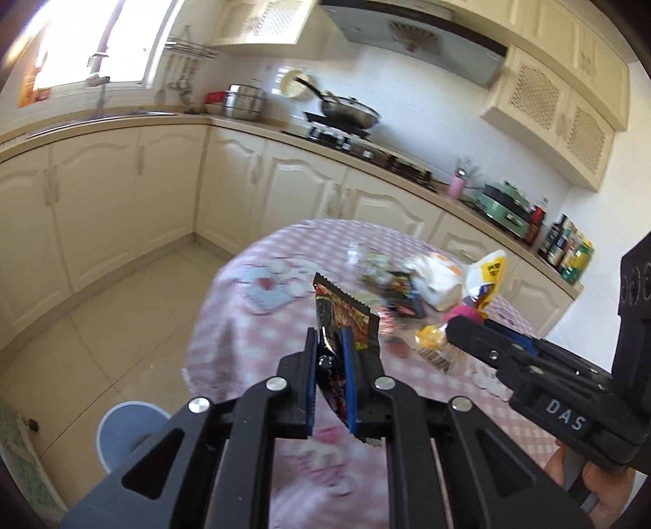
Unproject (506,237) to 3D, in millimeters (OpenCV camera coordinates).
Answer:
(710, -136, 805)

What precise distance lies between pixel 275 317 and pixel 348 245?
216 mm

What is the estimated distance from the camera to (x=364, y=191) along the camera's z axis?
953 mm

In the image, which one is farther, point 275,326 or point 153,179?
point 153,179

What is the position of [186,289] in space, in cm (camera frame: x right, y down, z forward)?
(-71.3, 8.9, 111.7)

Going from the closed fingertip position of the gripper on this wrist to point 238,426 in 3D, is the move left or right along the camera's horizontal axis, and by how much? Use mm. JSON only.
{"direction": "left", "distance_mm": 25}

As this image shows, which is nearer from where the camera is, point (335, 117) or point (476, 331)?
point (476, 331)

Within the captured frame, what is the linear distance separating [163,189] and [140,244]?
30.5cm

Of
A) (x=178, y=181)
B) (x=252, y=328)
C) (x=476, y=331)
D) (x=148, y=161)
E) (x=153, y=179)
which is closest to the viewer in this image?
(x=476, y=331)

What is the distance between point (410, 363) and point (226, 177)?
4.098 feet

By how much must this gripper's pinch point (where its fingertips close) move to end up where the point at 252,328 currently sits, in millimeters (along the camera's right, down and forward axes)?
(-65, 15, 77)

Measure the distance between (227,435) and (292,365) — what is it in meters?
0.039

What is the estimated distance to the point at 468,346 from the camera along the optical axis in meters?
0.124

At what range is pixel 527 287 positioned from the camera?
83.8 cm

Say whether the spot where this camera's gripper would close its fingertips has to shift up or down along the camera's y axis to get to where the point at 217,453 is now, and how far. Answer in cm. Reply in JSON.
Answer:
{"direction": "down", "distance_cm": 2.2}

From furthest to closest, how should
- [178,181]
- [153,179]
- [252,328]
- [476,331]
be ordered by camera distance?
[178,181] > [153,179] > [252,328] > [476,331]

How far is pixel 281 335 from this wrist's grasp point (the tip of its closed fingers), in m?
0.093

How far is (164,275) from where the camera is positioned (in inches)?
44.10

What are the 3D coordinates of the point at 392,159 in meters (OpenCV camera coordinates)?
(0.322, -0.560, 1.137)

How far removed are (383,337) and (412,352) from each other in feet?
0.119

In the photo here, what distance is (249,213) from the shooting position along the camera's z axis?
1196 millimetres

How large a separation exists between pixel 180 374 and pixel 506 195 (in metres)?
1.516

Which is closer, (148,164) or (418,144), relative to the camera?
(148,164)

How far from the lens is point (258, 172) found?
42.62 inches

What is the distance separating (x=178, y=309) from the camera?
1001 millimetres

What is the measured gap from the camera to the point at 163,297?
39.93 inches

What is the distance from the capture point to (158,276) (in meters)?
1.100
